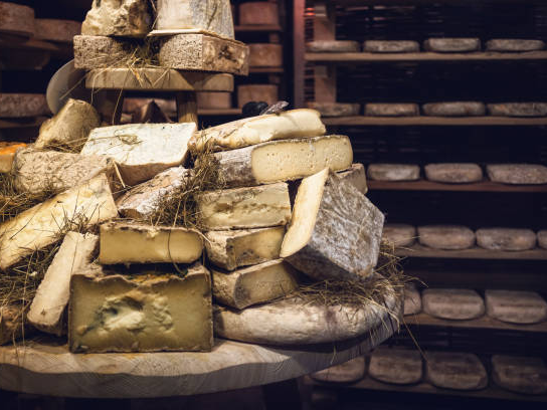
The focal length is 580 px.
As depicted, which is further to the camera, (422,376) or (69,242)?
(422,376)

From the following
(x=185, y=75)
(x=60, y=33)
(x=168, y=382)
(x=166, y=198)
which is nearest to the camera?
(x=168, y=382)

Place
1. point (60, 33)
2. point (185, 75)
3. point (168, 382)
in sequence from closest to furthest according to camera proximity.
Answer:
1. point (168, 382)
2. point (185, 75)
3. point (60, 33)

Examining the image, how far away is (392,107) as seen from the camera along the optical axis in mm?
3308

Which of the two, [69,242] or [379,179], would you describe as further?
[379,179]

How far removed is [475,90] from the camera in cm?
369

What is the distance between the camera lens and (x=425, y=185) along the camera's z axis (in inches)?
132

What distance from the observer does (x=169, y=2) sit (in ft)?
6.62

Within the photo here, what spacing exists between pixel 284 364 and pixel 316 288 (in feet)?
0.85

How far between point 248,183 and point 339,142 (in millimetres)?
450

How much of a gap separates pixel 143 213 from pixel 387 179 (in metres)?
2.04

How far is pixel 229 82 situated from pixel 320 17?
1519 mm

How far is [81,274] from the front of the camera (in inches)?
56.4

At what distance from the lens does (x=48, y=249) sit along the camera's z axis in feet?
5.40

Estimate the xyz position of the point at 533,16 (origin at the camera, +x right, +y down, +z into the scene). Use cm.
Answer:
(160, -116, 360)

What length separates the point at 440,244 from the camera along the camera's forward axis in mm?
3327

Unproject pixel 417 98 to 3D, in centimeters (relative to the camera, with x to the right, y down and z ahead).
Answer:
(92, -68, 373)

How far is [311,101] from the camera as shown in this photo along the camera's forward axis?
4296 mm

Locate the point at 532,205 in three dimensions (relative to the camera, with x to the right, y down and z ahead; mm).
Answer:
(1645, 3, 3719)

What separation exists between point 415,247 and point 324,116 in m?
0.93

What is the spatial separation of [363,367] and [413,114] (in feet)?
4.90

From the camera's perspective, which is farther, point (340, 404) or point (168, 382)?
point (340, 404)

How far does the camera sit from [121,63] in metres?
2.08
